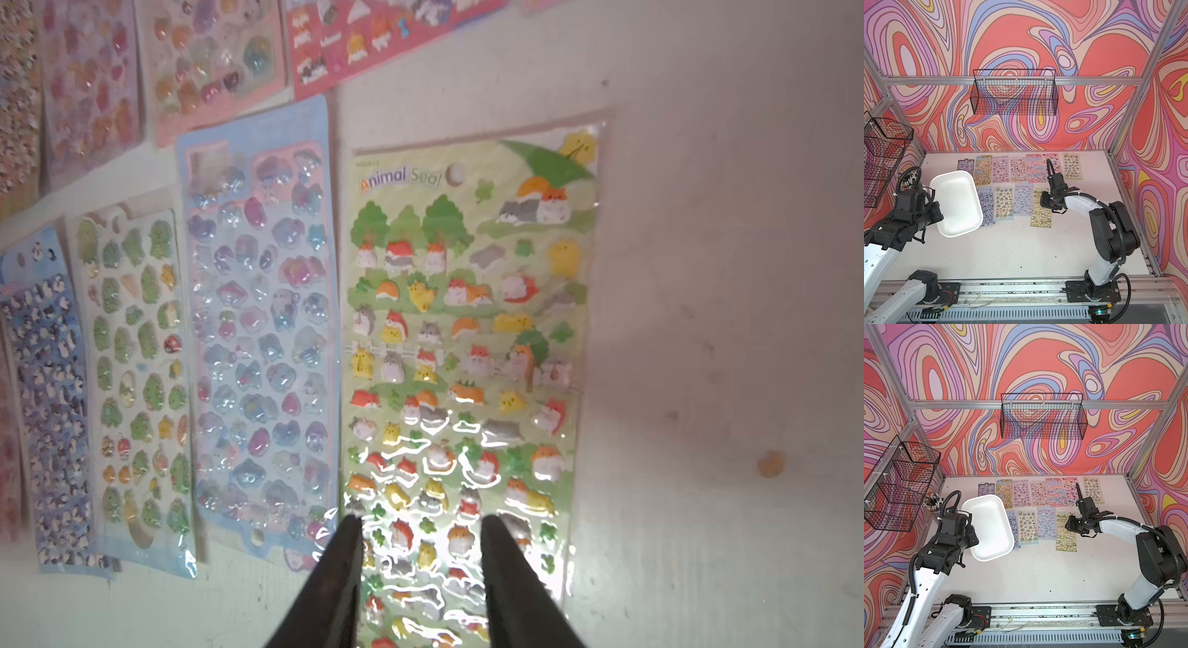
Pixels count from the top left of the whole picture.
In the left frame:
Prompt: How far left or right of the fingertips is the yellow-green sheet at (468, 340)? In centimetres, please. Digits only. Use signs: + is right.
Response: 1.8

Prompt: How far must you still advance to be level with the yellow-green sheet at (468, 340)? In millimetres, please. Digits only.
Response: 62

